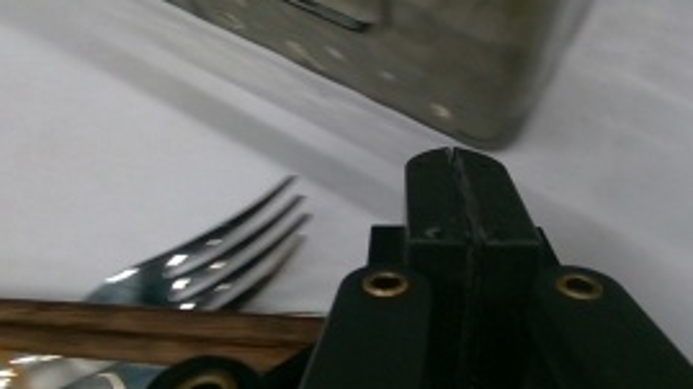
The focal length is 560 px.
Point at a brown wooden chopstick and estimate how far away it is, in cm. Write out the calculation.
Location: (68, 320)
Endpoints: (83, 357), (86, 306)
Apparent size = sqrt((86 - 83)^2 + (357 - 306)^2) = 51 px
Real size ≈ 1.1 cm
Depth = focal length * real size / apparent size = 560 * 1.1 / 51 = 12.1 cm
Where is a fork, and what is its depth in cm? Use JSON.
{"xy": [222, 251], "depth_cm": 13.8}
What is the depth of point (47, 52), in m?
0.174
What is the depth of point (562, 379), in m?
0.060
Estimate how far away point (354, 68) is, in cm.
14.9
